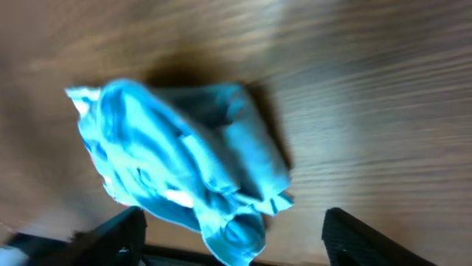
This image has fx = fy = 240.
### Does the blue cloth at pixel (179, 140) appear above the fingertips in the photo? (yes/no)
Yes.

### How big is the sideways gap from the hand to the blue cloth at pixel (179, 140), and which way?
The lateral move that lines the hand up with the blue cloth at pixel (179, 140) is 3.8 centimeters left.

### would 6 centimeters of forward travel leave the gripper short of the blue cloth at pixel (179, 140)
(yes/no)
yes

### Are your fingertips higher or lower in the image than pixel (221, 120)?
The fingertips are lower in the image.

